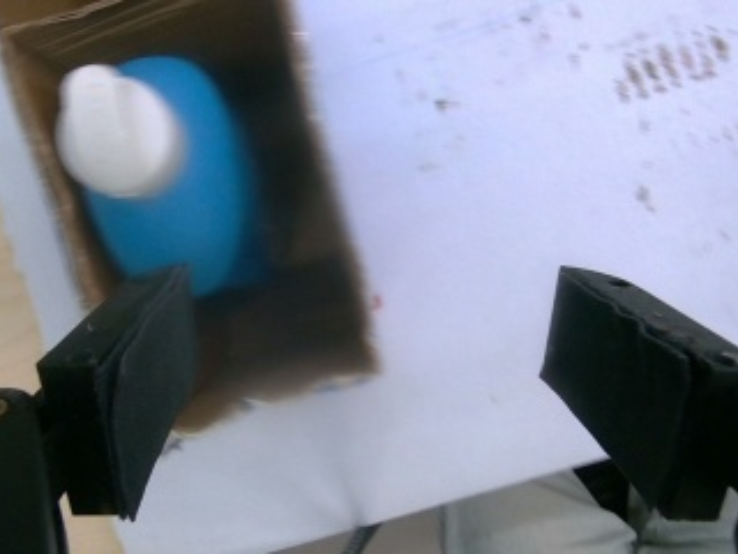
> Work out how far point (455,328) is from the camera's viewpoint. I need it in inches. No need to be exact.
13 in
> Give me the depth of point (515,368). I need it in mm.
344 mm
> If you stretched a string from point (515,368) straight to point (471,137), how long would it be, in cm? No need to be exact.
16 cm
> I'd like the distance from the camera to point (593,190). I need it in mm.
340 mm
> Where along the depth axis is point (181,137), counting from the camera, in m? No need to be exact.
0.15 m
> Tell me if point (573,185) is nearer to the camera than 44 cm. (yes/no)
Yes
